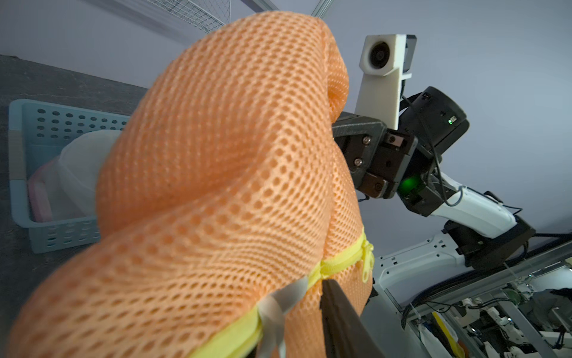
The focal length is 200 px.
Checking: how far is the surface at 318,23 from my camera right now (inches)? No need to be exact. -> around 3 in
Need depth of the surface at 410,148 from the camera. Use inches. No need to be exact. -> around 7 in
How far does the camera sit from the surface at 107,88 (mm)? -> around 518 mm
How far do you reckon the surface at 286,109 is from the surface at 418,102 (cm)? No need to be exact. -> around 23 cm
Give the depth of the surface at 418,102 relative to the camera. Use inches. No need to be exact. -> around 9 in
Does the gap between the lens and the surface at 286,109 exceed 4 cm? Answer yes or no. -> yes
